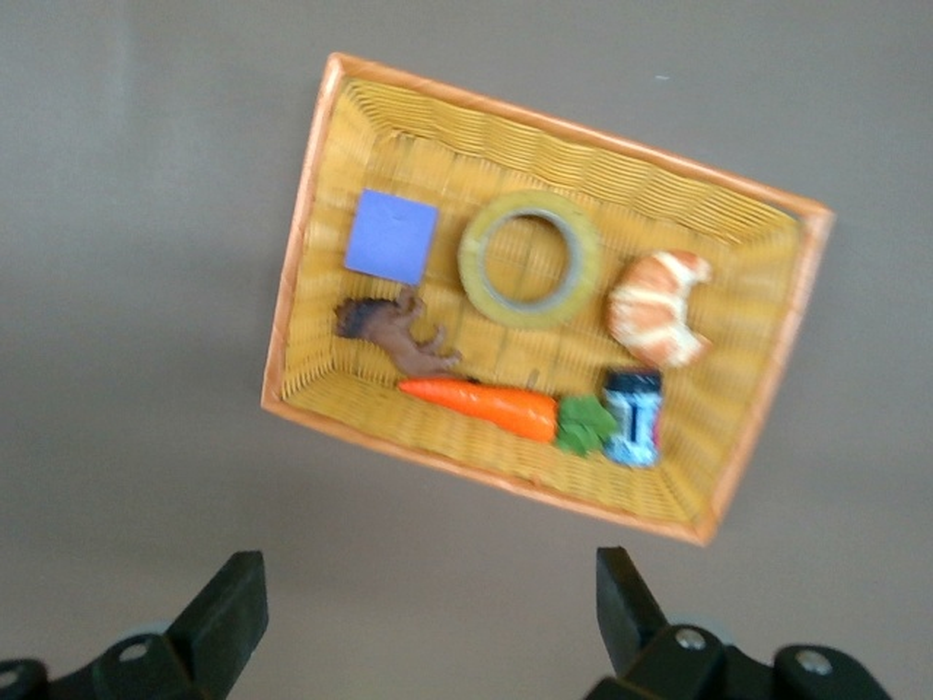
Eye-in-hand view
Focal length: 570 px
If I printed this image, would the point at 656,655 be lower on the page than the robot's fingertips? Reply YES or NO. YES
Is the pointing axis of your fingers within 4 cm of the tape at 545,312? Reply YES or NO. NO
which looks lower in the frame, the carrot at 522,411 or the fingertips the fingertips
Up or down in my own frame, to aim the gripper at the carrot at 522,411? down
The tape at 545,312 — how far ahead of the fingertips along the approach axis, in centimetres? 31.2 cm
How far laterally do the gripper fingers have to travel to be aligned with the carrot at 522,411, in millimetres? 59 mm to the right
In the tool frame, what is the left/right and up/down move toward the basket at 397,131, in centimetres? 4.6 cm to the left, 20.5 cm up
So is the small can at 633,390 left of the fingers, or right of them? right
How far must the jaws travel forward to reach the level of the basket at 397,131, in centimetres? 32.5 cm
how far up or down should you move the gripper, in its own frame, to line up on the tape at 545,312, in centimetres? 5.7 cm up
